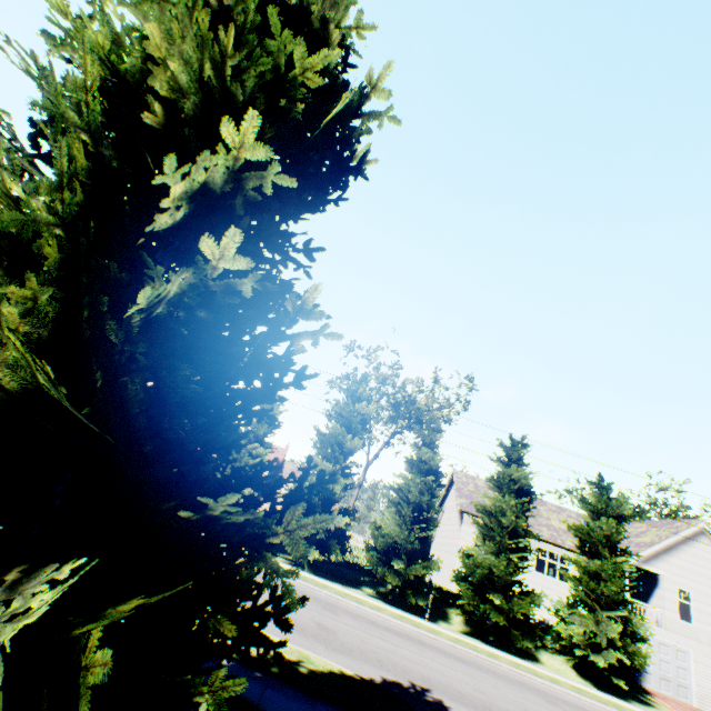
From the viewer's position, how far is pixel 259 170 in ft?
12.6

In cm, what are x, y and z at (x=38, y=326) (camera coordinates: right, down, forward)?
(-246, -23, 275)

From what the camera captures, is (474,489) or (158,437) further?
(474,489)

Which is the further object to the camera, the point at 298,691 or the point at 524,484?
the point at 524,484

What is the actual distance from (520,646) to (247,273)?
23.4 meters

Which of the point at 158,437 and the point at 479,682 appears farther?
the point at 479,682

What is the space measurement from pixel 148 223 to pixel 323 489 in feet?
11.2

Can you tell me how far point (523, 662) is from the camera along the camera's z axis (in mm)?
16891

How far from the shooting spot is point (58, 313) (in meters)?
2.54

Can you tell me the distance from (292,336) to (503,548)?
883 inches

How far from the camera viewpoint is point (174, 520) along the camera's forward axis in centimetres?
266

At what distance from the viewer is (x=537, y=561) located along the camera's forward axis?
36.0 m

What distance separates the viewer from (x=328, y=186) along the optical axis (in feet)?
15.0

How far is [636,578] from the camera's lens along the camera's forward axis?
26812 mm

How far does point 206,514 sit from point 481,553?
22.7 m

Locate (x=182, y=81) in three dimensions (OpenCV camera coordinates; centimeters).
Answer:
(-150, -237, 308)

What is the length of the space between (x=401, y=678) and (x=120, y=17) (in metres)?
12.7

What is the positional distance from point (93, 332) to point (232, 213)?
1585mm

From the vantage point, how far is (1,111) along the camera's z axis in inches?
139

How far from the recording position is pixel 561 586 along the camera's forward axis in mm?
28531

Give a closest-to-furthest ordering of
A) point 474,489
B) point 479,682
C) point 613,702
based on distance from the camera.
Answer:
point 479,682
point 613,702
point 474,489

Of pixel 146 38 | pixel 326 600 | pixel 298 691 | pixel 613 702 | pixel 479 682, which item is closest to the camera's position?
pixel 146 38

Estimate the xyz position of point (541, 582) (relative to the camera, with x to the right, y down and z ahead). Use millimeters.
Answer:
(14967, 18273, 28594)
